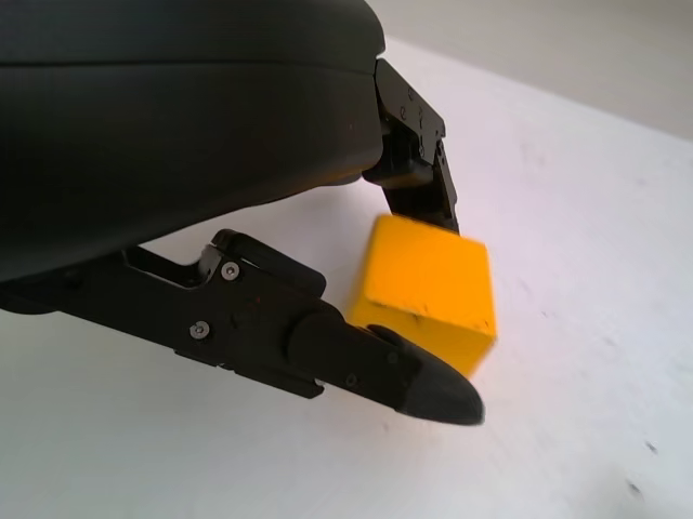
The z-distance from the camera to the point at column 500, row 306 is 21.0 centimeters.
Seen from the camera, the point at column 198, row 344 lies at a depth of 7.8 centimeters.
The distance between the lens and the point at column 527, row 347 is 19.5 centimeters.
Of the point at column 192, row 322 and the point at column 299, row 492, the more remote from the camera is the point at column 299, row 492.
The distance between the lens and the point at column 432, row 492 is 14.1 centimeters.
